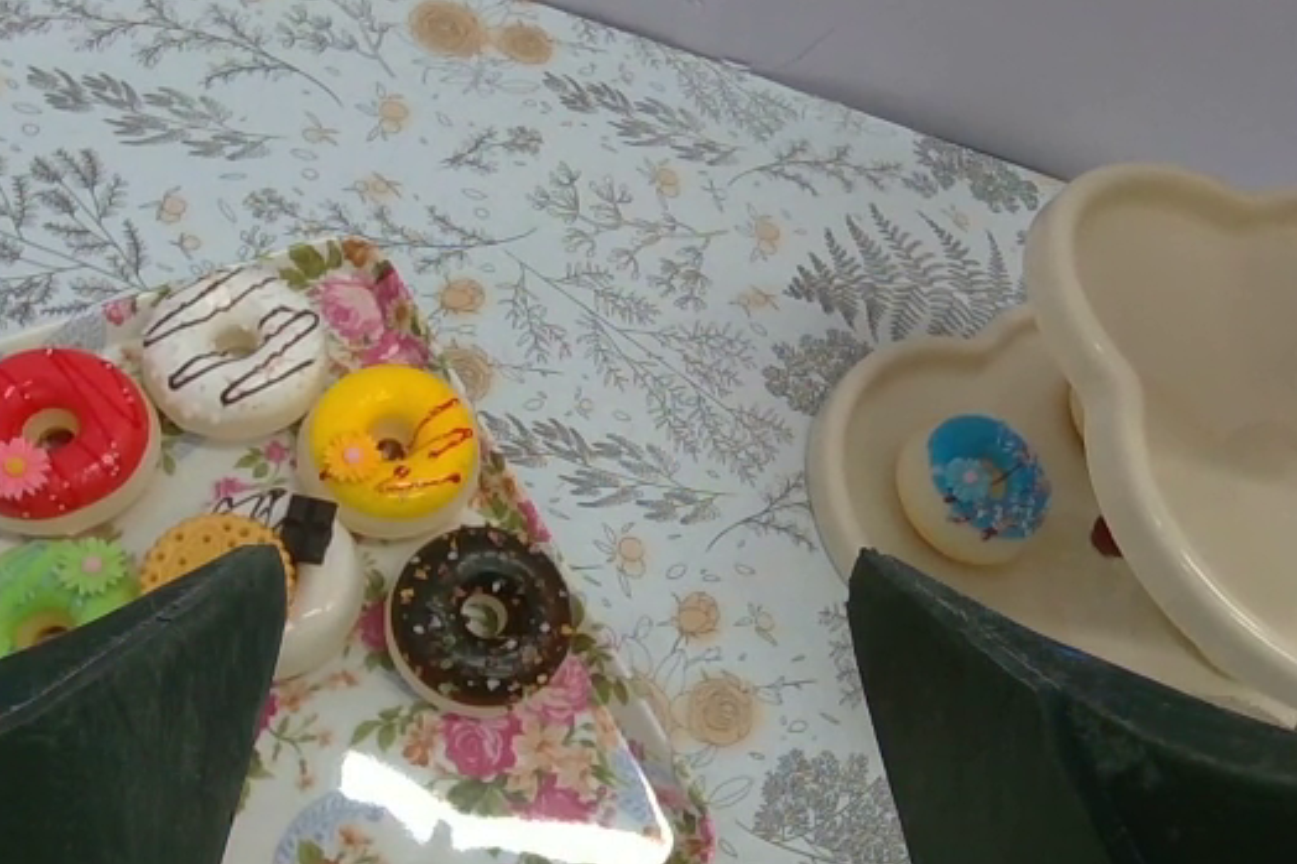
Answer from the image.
If the arm is centered on the chocolate-brown donut at pixel [466, 672] and needs to be centered on the glossy cream donut at pixel [236, 342], does it move left or right in the camera view?
Answer:
Left
Suppose the frame gets spun around a half turn. Would the glossy cream donut at pixel [236, 342] then be to the left or right of the chocolate-brown donut at pixel [466, 672]?
Answer:
Right
